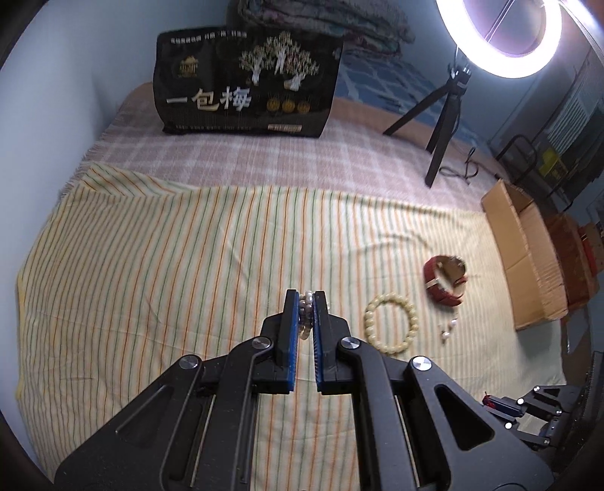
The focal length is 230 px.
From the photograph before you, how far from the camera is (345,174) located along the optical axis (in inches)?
11.31

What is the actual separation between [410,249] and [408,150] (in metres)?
0.216

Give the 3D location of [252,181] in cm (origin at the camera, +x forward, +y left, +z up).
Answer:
(24.8, 5.6, 6.3)

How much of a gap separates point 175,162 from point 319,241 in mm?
194

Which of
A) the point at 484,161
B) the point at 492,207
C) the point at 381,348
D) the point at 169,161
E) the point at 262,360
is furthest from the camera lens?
the point at 484,161

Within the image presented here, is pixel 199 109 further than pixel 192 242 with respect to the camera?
Yes

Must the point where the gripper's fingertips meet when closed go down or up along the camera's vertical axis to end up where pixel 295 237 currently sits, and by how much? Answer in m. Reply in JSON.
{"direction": "up", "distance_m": 0.036}

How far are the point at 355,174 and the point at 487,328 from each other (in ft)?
0.904

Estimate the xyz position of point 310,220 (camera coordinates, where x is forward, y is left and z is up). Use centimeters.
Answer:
(23.7, -0.7, 1.9)

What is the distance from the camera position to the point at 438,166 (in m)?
0.317

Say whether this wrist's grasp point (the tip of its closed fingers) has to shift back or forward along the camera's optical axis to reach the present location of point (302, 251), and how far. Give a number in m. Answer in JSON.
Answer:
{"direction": "forward", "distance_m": 0.087}

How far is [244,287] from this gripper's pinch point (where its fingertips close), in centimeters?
7.7

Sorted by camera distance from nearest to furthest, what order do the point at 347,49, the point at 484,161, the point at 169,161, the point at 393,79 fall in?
the point at 169,161 → the point at 484,161 → the point at 393,79 → the point at 347,49

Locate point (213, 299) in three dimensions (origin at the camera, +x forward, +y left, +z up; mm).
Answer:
(177, 73, -50)

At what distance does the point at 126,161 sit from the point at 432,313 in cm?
40.9

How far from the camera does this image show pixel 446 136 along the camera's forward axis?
285 millimetres

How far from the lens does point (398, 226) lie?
0.260 metres

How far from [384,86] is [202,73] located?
608 mm

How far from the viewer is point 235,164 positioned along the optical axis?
25.6 centimetres

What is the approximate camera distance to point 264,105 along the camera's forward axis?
0.260 meters

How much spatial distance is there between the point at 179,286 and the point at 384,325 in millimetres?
187

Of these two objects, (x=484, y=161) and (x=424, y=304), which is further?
(x=484, y=161)

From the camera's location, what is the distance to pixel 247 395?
0.158 feet

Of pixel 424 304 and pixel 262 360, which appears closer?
pixel 262 360

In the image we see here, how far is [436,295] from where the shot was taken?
0.218 meters

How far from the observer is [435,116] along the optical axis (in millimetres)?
564

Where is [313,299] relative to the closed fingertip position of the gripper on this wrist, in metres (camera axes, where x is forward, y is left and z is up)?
(-0.017, -0.005, 0.004)
